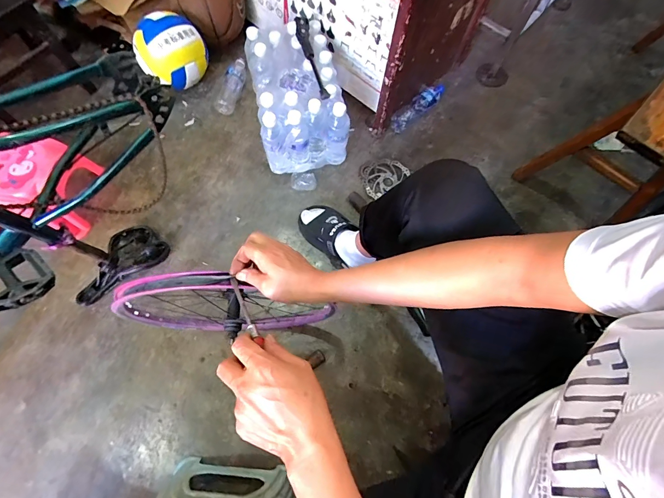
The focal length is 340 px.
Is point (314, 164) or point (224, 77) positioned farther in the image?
point (224, 77)

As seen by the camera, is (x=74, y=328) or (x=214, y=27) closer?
(x=74, y=328)

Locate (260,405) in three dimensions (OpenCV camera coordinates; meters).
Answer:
(-0.071, 0.156, 0.336)

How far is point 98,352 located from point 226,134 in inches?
27.95

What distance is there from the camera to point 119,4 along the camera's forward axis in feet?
3.489

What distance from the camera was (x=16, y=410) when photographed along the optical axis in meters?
0.803

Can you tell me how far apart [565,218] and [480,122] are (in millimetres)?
401

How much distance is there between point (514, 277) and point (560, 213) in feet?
2.753

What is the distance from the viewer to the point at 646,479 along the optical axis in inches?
7.04

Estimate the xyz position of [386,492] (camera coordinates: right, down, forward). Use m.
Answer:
(0.082, 0.369, 0.512)

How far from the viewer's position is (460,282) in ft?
1.282

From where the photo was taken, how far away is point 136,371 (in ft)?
2.760

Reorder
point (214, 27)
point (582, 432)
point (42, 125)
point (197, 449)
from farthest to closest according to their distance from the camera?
point (214, 27) > point (197, 449) > point (42, 125) > point (582, 432)

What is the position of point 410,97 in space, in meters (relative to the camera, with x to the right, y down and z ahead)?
(0.256, -0.496, 1.104)

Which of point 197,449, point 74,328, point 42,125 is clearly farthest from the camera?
point 74,328

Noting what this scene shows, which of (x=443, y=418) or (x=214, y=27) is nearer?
(x=443, y=418)

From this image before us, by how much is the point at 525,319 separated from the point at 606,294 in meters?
0.151

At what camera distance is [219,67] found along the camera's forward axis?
3.815 ft

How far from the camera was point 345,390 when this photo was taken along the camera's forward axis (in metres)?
0.816

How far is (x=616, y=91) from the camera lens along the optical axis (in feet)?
4.114

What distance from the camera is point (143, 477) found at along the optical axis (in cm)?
75.8

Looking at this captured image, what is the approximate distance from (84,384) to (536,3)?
1.799 metres

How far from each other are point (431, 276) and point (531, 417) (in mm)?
173
